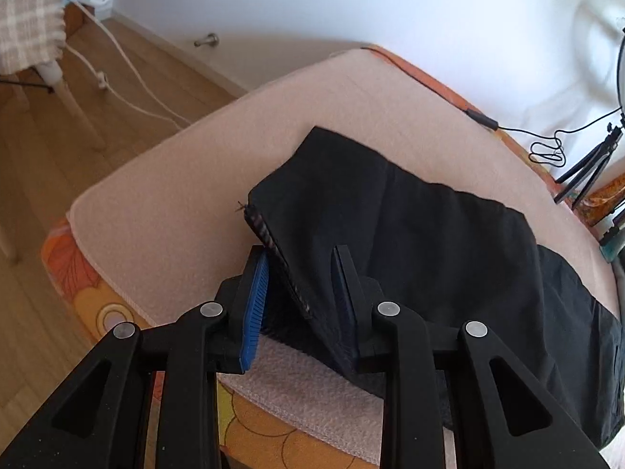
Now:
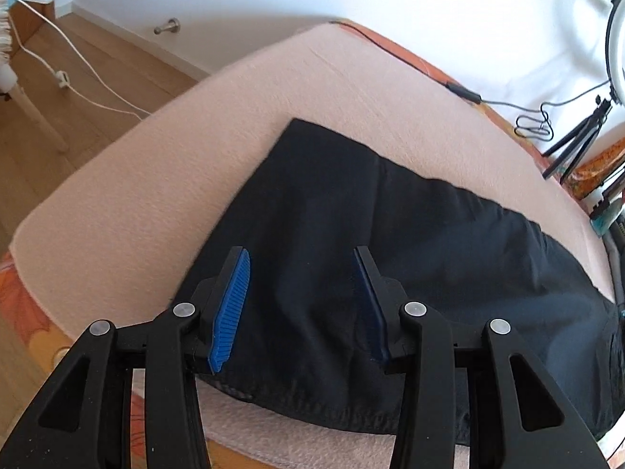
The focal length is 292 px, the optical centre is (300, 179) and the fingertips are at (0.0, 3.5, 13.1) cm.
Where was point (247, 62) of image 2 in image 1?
[283, 81]
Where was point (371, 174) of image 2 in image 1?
[381, 176]
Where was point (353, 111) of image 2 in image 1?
[379, 129]
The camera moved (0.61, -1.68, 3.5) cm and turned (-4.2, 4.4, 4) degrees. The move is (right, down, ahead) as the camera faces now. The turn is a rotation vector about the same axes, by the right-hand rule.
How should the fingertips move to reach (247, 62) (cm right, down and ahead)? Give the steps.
Match in image 1: (283, 81)
Lens distortion: small
Without the rotation = (283, 81) rotated by (4.2, -4.4, -4) degrees = (252, 58)
Parallax in x = 252 - 247 = 5 px, too small to triangulate
Depth by eye ≈ 28.5 cm
Right of the camera ≈ -5.6 cm
Down from the camera ≈ -12.3 cm
From the fingertips = (right, down, depth) - fingertips = (-5.6, -12.3, 28.5) - (0.0, 3.5, 13.1) = (-5.6, -15.8, 15.4) cm
Is that point where the fingertips would close? no
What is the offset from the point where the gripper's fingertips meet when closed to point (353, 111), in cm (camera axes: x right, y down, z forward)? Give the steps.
Match in image 1: (379, 129)
Lens distortion: small
Without the rotation = (379, 129) rotated by (4.2, -4.4, -4) degrees = (352, 103)
Parallax in y = 103 - 111 = -8 px, too small to triangulate
Depth by eye ≈ 28.5 cm
Right of the camera ≈ 5.3 cm
Down from the camera ≈ -6.9 cm
From the fingertips = (right, down, depth) - fingertips = (5.3, -6.9, 28.5) - (0.0, 3.5, 13.1) = (5.3, -10.4, 15.4) cm
Is that point where the fingertips would close? no
